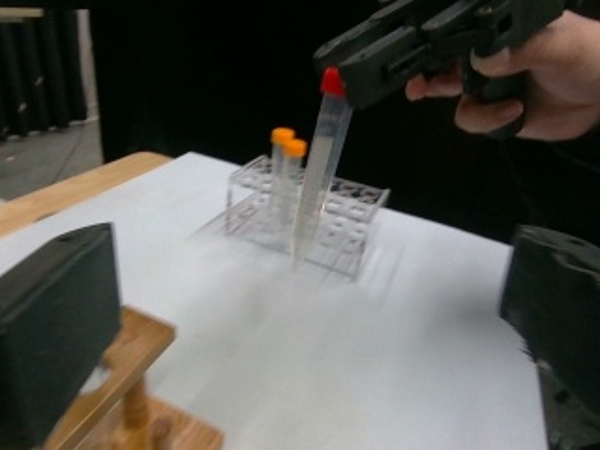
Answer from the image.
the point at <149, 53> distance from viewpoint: 136 centimetres.
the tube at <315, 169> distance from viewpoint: 23 centimetres.
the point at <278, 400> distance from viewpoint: 28 centimetres.
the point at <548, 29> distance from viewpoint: 21 centimetres.
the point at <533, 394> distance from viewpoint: 33 centimetres.
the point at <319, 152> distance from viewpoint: 22 centimetres.
